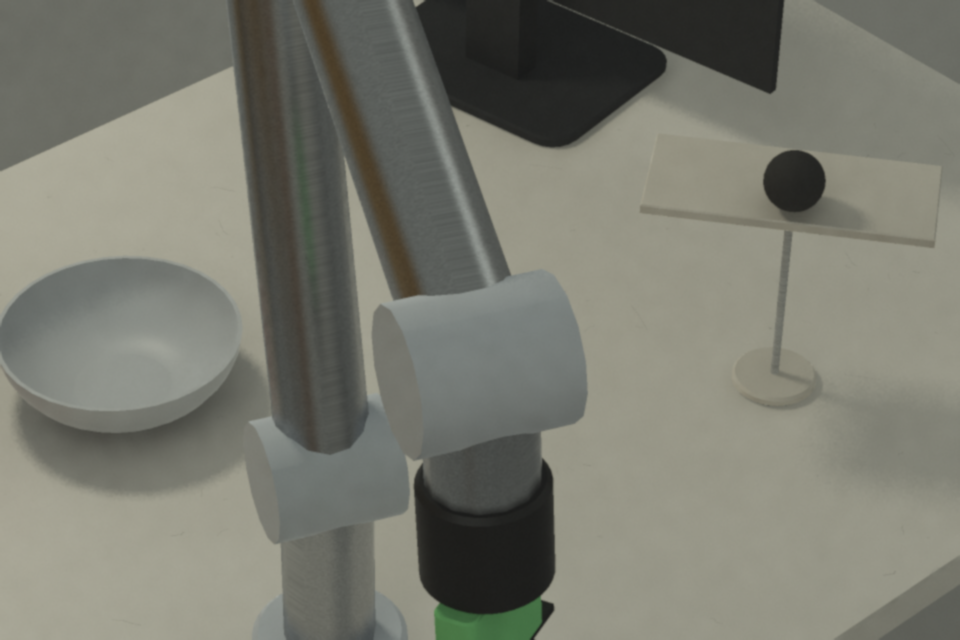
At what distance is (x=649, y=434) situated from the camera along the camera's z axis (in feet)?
7.01

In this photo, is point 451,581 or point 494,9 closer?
point 451,581

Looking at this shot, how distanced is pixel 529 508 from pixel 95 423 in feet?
2.23

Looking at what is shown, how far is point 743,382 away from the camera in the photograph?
2172mm

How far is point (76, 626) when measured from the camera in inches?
77.84

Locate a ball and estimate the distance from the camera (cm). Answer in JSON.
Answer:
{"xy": [794, 181], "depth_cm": 202.1}

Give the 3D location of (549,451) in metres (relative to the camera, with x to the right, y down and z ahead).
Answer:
(0.049, 0.094, 2.121)

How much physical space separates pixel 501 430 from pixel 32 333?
32.45 inches

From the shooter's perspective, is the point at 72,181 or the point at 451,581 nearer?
the point at 451,581

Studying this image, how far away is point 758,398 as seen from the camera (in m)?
2.16

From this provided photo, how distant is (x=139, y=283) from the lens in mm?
2208

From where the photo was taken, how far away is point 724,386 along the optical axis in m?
2.18

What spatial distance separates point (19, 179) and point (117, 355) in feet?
0.80

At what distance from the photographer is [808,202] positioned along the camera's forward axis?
203.0 cm

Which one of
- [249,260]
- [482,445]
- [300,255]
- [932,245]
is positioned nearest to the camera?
[482,445]

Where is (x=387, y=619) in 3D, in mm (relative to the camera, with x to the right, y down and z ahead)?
(-60, 195, 1937)

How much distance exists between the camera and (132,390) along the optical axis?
2161 millimetres

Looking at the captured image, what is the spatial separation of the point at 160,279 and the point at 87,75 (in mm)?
498
